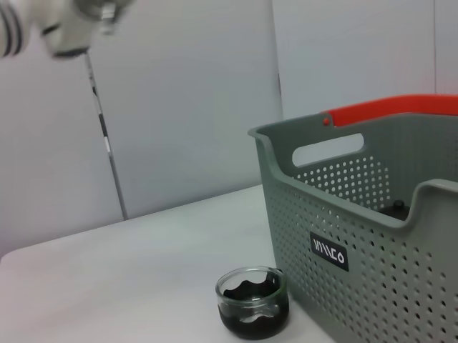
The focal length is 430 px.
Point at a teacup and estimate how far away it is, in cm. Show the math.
Pixel: (252, 302)
Edge pixels: (217, 306), (289, 300)
Apparent span = √((289 - 217)² + (306 - 300)²) = 72 px
True span ≈ 7.7 cm
Distance = focal length × true span / apparent span = 430 × 7.7 / 72 = 46.0 cm
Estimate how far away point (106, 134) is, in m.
0.834
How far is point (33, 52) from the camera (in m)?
0.759
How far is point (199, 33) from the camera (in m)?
0.848
